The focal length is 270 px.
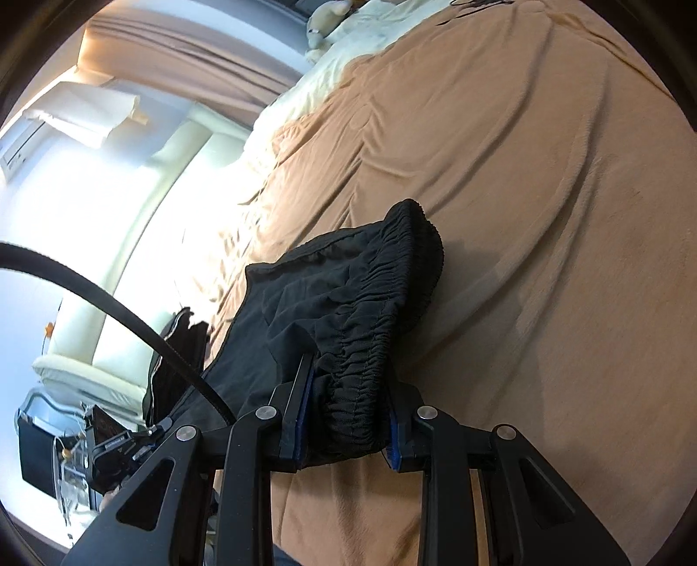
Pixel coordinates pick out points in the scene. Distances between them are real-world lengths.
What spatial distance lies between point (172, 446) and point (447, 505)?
0.07 metres

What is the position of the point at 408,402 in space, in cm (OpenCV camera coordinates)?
(2.1, 3.4, 8.3)

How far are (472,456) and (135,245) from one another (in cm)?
134.0

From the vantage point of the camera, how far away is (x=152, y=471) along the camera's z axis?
0.05 metres

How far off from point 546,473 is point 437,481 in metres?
0.03

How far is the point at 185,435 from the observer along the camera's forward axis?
6.4cm

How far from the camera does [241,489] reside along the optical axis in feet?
0.15

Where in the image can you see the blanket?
(545, 218)

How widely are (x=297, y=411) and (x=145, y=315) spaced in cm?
115.6

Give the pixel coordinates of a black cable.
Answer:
[109, 305]

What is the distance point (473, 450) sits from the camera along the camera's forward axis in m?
0.06

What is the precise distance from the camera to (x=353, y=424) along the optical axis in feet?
0.28

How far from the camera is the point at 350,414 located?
0.290ft

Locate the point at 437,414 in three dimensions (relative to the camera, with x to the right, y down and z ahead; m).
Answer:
(0.028, 0.035, 0.074)

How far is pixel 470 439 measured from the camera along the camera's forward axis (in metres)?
0.07

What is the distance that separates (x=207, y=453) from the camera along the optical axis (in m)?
0.06
